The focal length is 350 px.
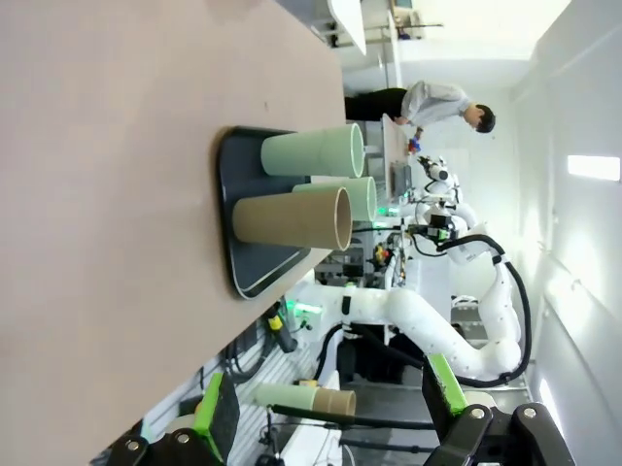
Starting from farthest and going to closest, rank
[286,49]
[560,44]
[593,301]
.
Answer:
[560,44], [593,301], [286,49]

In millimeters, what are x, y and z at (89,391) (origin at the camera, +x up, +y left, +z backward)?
(-143, 206, -265)

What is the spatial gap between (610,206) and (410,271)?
1.76 meters

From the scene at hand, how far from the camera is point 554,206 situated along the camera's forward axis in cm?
314.9

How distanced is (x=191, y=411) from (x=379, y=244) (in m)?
2.10

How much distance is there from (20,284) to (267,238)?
0.33 metres

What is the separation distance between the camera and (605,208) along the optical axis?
2.12 m

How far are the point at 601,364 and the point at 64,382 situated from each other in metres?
3.18

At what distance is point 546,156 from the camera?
3.32 meters

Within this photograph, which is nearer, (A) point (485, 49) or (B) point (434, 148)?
(A) point (485, 49)

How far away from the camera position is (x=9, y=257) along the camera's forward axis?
20.0 cm

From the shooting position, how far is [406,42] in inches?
136.97

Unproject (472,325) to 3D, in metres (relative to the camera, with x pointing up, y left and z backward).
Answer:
(-1.347, -2.530, -5.012)

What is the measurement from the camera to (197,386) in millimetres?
632

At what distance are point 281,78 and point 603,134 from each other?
2.90 m

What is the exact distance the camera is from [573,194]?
2.69 m

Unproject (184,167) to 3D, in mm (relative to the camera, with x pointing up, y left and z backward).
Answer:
(87, 152, -405)

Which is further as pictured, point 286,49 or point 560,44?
point 560,44

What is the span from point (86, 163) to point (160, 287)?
16.2 centimetres

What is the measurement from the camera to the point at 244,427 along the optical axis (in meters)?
0.79

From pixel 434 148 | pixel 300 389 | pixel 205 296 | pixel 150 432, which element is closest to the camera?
pixel 205 296

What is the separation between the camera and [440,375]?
0.11 metres

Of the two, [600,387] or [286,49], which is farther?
[600,387]
